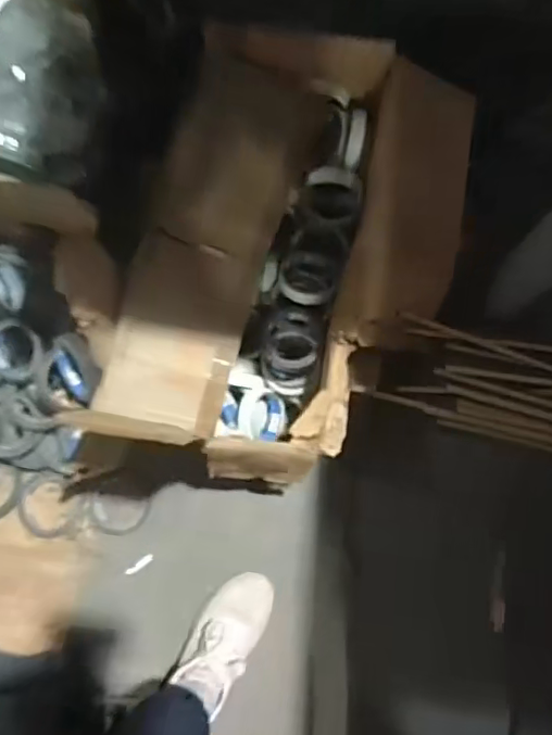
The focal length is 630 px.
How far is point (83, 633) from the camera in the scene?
3.239 ft

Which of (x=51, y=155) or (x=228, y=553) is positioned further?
(x=228, y=553)

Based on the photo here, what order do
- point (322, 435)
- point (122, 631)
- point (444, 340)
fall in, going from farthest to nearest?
1. point (122, 631)
2. point (444, 340)
3. point (322, 435)

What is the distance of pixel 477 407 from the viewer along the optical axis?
89.2 centimetres

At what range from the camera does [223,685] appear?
2.918 ft

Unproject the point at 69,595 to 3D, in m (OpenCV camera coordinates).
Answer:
(-0.317, 0.350, 0.961)

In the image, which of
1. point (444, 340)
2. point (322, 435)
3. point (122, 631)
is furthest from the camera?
point (122, 631)

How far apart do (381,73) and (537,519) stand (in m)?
0.70

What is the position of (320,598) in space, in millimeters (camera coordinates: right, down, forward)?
(71, 375, 1007)

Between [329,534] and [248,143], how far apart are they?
0.64 metres

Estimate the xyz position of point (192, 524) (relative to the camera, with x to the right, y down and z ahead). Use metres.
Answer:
(-0.138, 0.263, 1.043)

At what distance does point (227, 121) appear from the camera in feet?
3.22

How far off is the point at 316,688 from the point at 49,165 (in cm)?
90.0

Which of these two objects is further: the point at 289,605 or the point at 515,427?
the point at 289,605

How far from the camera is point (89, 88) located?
0.97 meters

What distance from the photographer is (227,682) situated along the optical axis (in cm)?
89.8

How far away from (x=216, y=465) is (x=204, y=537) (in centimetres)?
20.4

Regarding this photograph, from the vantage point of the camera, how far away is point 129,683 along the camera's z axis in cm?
99.4

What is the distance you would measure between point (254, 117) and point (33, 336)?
47.3 cm

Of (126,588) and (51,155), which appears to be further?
(126,588)

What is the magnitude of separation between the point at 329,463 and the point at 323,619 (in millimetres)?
250

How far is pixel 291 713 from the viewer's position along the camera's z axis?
3.281ft

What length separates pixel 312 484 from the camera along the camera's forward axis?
1.02 meters
